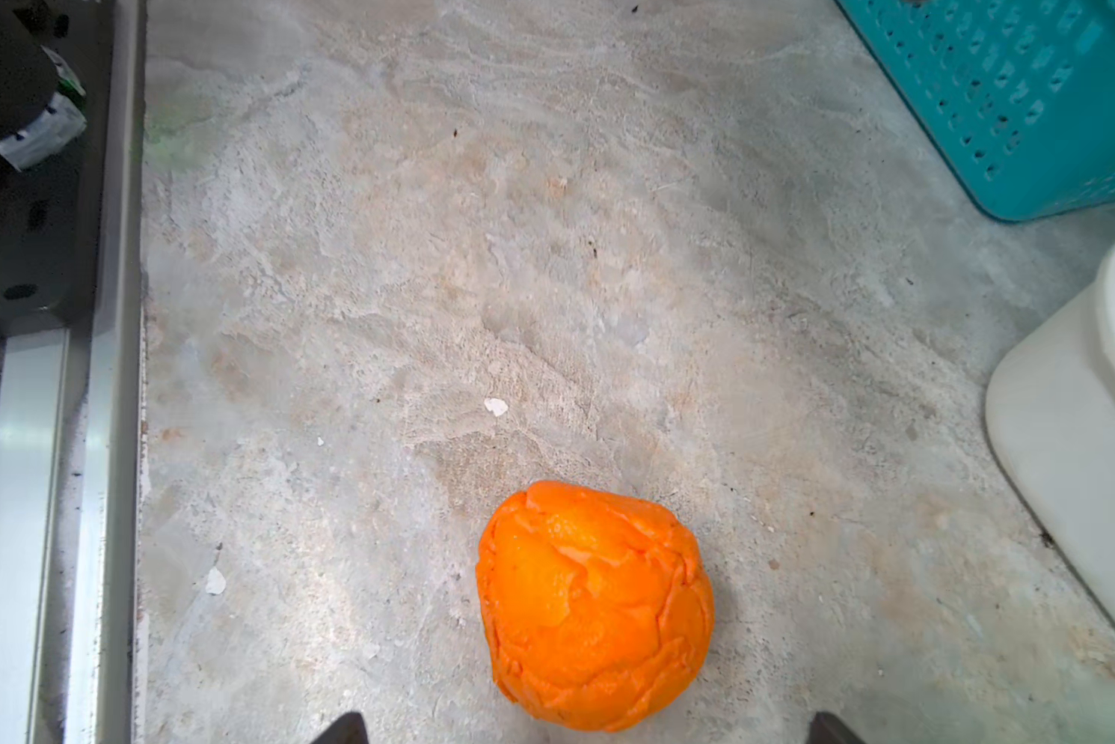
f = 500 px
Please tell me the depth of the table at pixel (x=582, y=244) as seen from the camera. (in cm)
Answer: Around 23.3 centimetres.
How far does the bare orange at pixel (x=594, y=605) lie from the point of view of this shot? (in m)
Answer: It's 0.116 metres away.
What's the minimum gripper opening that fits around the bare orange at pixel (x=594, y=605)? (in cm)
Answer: It measures about 6.2 centimetres.
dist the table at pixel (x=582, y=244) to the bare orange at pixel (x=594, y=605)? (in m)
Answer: It comes to 0.169 metres.
